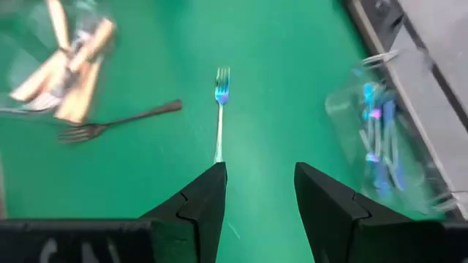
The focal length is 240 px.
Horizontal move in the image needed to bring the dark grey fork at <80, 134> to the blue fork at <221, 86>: right.
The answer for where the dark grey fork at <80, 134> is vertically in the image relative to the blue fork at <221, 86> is down.
